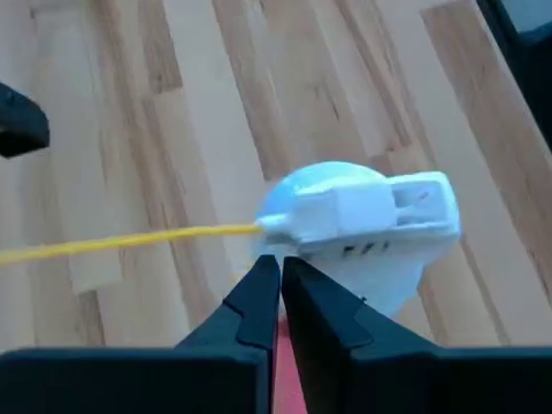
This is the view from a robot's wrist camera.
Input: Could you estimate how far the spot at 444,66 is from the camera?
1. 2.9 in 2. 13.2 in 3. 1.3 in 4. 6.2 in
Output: 2.
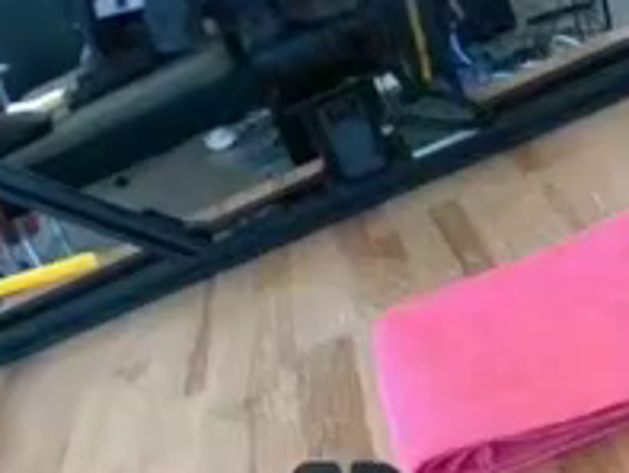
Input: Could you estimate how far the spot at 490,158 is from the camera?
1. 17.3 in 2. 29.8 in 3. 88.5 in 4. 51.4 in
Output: 2.
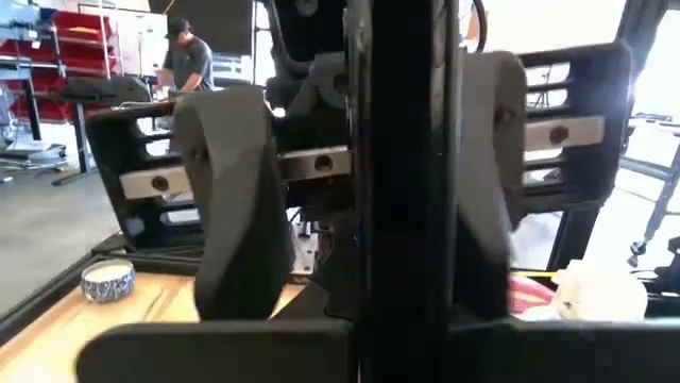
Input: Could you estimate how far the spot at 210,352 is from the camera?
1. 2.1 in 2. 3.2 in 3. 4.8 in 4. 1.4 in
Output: 4.
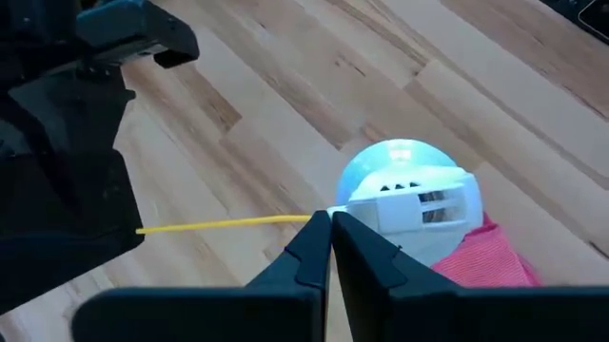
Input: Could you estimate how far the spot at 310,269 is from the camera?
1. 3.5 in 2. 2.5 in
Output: 2.
